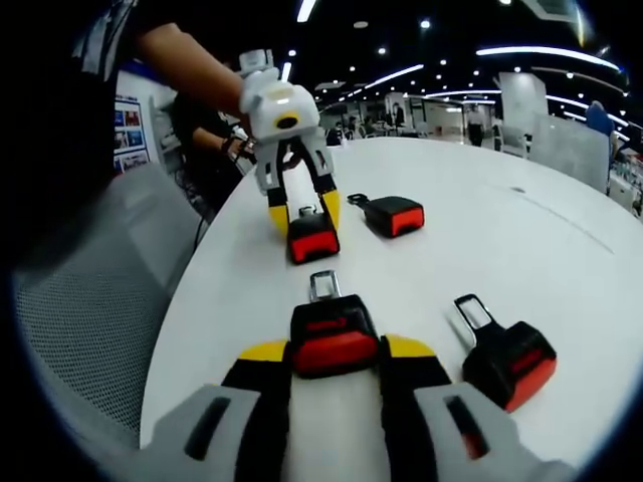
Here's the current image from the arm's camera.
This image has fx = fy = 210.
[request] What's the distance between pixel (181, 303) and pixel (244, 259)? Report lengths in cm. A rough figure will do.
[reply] 10 centimetres
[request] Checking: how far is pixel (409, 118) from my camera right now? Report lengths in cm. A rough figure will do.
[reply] 517 centimetres
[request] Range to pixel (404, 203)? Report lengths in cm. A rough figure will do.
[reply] 23 centimetres
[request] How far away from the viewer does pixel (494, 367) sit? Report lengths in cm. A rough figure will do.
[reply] 7 centimetres
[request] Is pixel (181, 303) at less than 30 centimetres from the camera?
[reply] Yes
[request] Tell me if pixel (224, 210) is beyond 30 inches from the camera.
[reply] No
